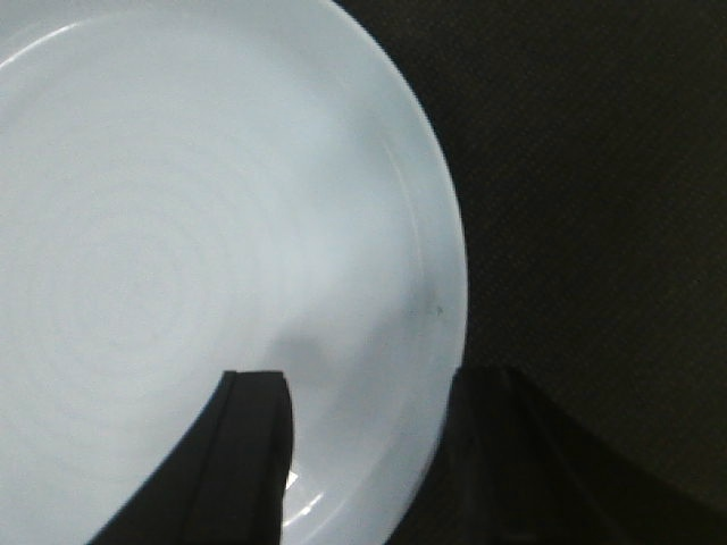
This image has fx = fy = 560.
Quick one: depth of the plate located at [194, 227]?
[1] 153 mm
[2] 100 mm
[1] 153 mm

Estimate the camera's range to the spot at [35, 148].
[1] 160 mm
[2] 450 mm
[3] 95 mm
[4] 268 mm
[1] 160 mm

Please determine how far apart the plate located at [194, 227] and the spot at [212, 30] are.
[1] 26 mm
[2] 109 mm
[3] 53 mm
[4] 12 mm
[3] 53 mm

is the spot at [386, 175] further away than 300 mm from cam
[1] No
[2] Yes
[1] No

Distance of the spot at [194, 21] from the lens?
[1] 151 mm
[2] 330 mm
[1] 151 mm

